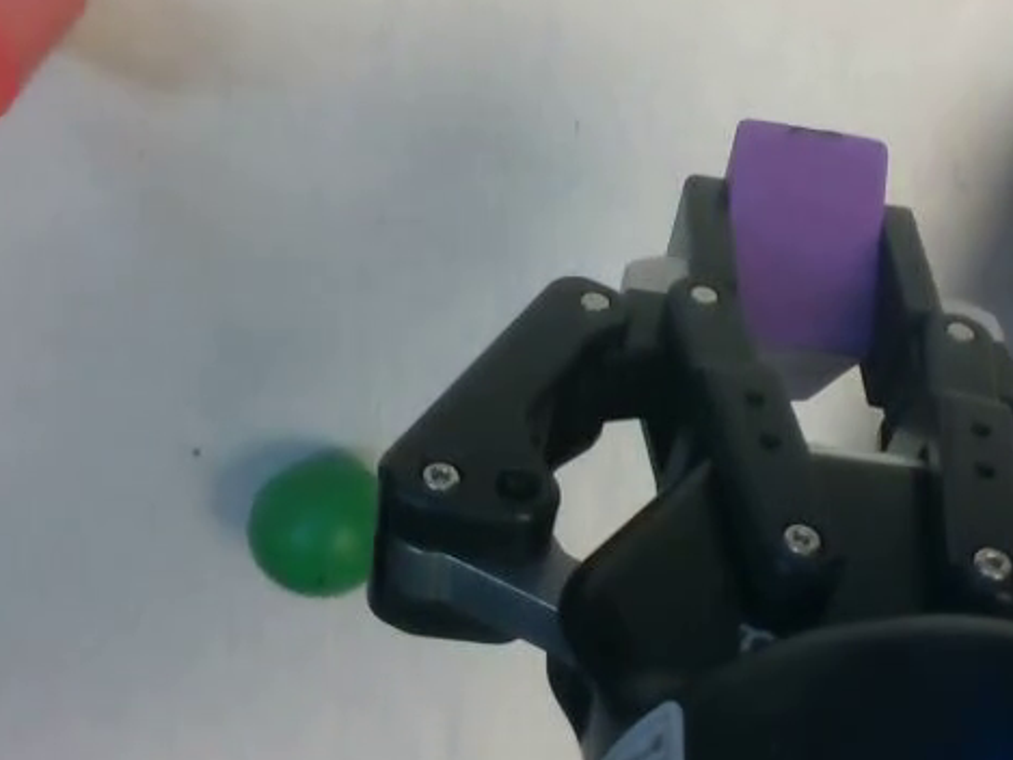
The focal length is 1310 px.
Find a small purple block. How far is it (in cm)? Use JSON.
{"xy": [806, 188], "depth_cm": 21.5}
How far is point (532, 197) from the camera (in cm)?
36.4
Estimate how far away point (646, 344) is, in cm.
18.8
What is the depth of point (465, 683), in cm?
47.4
